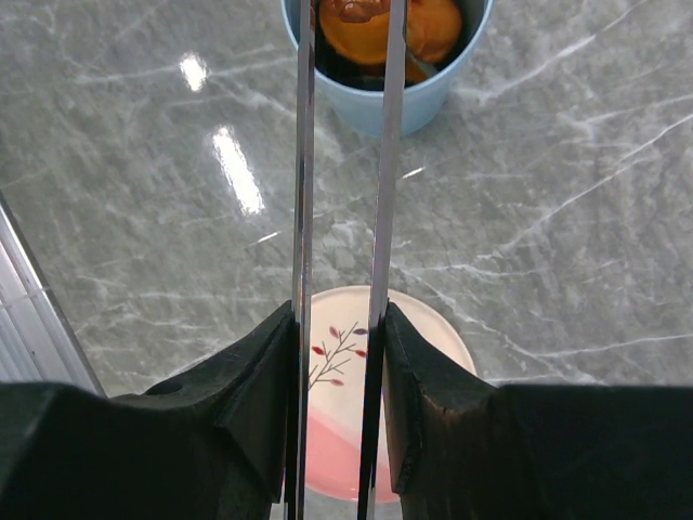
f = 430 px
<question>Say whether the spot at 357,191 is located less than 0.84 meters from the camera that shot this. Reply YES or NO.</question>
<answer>YES</answer>
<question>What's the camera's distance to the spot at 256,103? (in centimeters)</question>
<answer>36.8 centimeters</answer>
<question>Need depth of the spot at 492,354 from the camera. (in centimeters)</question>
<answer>38.4 centimeters</answer>
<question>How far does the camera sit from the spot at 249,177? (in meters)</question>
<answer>0.378 meters</answer>
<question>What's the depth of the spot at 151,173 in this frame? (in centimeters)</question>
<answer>38.5 centimeters</answer>
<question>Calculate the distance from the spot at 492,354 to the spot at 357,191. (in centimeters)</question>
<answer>19.0 centimeters</answer>
